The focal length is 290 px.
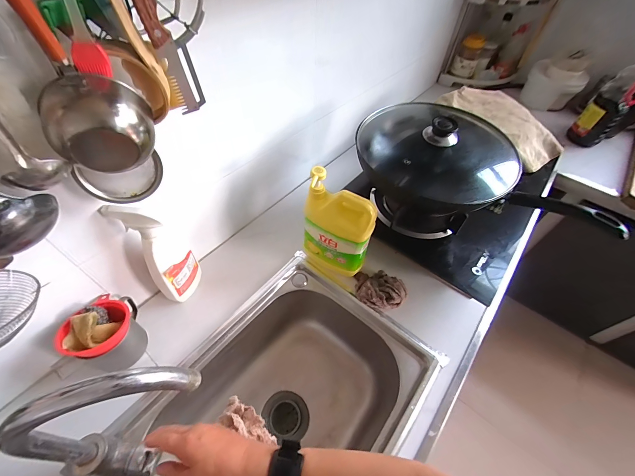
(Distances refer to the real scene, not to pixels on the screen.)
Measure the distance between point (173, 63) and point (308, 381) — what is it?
70.7 cm

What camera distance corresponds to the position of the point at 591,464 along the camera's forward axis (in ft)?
3.72

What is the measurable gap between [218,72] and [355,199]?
1.312ft

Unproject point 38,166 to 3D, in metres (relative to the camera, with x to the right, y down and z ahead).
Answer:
(-0.283, -0.073, 0.290)

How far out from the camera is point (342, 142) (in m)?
0.92

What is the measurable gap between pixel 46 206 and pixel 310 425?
26.06 inches

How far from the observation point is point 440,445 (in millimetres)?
1216

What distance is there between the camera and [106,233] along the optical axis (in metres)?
0.47

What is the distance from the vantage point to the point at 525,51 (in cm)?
121.4

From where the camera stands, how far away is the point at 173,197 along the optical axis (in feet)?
2.06

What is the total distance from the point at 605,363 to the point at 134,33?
1865 mm

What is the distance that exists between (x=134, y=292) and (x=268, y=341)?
0.34 m

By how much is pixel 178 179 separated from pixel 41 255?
0.28m

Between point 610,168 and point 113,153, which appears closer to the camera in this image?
point 113,153

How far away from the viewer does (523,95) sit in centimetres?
131.1

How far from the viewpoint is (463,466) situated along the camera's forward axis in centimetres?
118.7

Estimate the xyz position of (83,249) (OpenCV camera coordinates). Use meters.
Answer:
(-0.372, 0.018, 0.455)

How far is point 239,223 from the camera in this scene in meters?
0.73

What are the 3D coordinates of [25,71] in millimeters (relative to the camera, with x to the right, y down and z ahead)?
(-317, -181, 311)

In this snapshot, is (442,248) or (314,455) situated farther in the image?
(442,248)

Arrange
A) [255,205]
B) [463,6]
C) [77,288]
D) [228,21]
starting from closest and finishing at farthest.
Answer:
[77,288] → [228,21] → [255,205] → [463,6]

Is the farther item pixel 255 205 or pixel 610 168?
pixel 610 168

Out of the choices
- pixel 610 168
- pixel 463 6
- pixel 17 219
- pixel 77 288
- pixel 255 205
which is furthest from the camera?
pixel 463 6
